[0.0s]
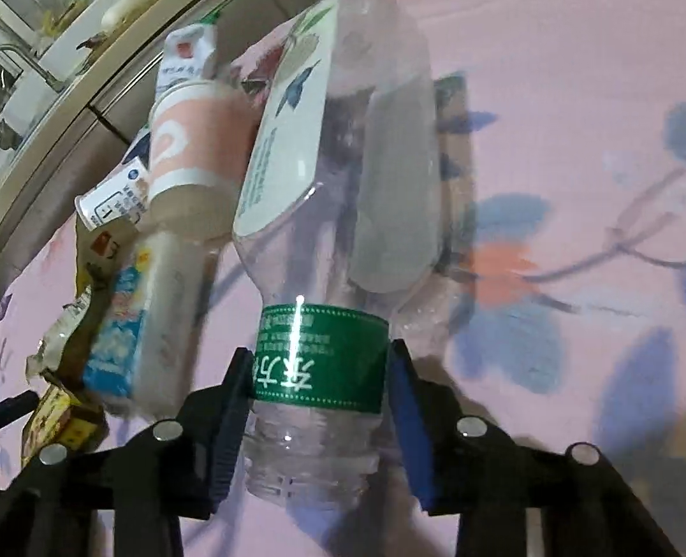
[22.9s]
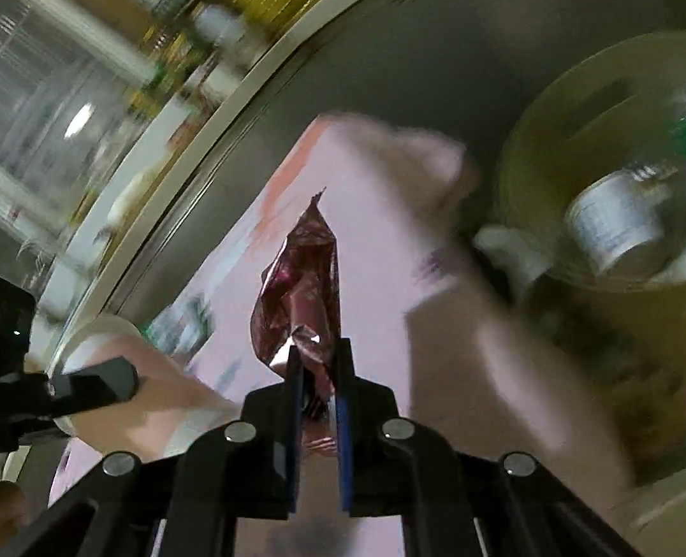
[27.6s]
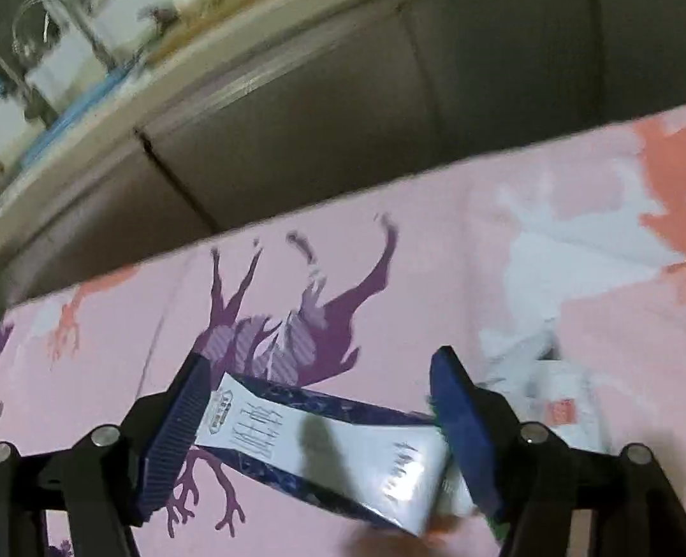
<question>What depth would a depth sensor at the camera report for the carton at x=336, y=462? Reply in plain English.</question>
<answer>It's roughly 14.3cm from the lens.</answer>
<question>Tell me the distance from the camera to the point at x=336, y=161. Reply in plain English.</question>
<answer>Close to 55.0cm.</answer>
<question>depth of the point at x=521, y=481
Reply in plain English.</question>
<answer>Estimated at 6.9cm.</answer>
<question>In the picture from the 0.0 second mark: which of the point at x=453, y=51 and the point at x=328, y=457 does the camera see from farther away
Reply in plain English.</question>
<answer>The point at x=453, y=51 is further away.</answer>
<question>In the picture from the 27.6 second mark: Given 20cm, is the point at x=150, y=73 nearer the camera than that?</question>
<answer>no</answer>
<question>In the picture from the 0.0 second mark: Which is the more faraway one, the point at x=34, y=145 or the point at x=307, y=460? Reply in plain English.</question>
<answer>Probably the point at x=34, y=145.</answer>
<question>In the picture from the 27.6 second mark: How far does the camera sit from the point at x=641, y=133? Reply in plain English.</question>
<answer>Its depth is about 21.3cm.</answer>
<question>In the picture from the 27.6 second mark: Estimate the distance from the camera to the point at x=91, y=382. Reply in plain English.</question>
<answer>About 31.2cm.</answer>
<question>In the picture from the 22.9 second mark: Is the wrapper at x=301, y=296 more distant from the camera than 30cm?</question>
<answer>no</answer>
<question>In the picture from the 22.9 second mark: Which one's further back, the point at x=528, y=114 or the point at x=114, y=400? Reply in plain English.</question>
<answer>The point at x=528, y=114 is the farther one.</answer>
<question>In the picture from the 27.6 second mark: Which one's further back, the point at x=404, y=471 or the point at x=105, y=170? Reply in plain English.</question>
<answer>The point at x=105, y=170 is the farther one.</answer>
